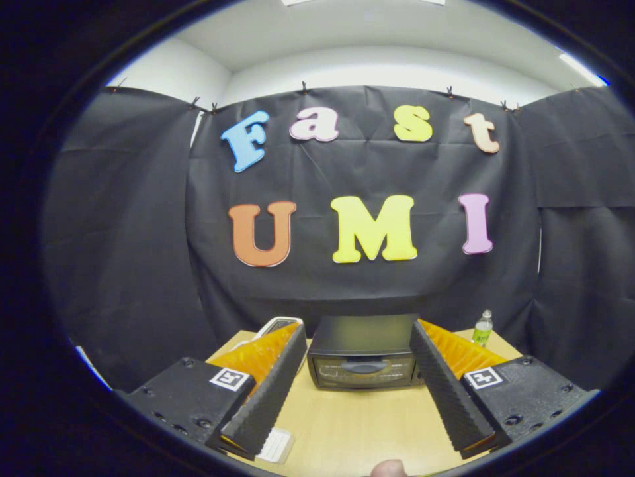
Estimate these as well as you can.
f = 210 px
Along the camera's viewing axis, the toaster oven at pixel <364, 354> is 418 mm out.
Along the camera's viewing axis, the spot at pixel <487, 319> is 444 mm out.
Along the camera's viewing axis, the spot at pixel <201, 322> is 862 mm out.
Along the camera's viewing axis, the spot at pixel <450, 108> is 760 mm out.
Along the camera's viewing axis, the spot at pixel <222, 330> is 898 mm out.
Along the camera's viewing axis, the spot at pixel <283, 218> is 860 mm out.
